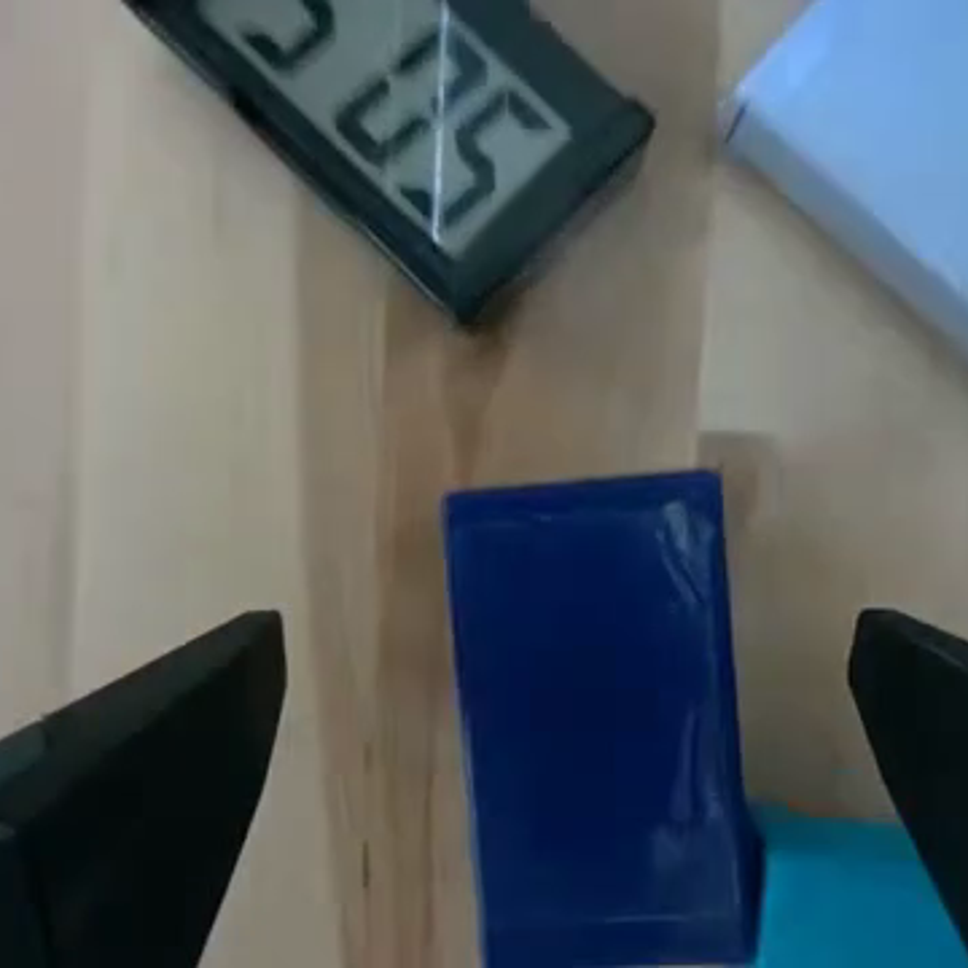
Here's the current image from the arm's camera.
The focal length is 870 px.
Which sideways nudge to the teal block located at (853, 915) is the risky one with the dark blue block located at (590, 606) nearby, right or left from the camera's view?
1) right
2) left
2
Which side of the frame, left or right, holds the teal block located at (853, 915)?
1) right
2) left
1
